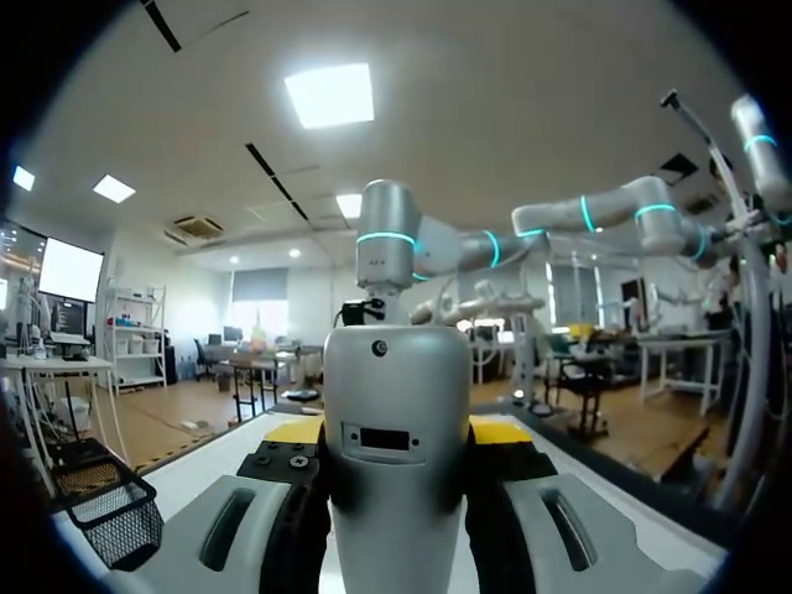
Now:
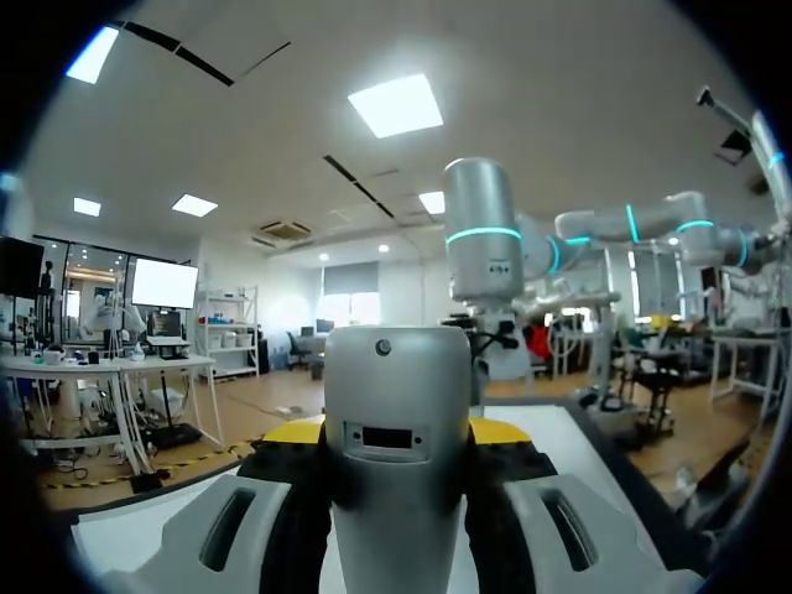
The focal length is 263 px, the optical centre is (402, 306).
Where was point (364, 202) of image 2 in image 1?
[280, 200]
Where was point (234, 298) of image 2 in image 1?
[142, 299]
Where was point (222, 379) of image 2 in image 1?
[129, 389]
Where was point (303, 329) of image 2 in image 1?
[211, 337]
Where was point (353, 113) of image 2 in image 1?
[285, 97]
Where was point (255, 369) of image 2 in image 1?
[162, 379]
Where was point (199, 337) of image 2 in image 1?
[107, 340]
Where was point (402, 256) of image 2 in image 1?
[313, 263]
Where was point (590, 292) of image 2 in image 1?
[512, 298]
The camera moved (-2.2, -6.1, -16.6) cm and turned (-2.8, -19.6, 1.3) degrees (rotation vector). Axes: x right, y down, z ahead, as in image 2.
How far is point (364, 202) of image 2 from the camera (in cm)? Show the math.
Same point in image 1: (280, 200)
Lens distortion: too large to triangulate
Depth ≈ 331.6 cm
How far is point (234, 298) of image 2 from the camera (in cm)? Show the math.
Same point in image 1: (142, 299)
Lens distortion: too large to triangulate
Depth ≈ 412.7 cm
